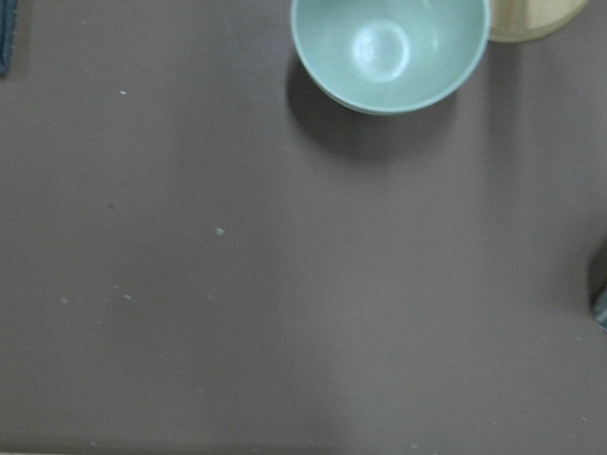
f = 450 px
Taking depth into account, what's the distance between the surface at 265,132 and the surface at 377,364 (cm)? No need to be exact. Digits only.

20

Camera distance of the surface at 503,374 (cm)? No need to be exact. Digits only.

35

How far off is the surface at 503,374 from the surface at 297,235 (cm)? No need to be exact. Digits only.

19

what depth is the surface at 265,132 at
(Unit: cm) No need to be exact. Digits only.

36

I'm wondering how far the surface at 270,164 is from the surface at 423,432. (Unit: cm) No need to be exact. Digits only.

24

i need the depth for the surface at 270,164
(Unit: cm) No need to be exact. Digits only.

36

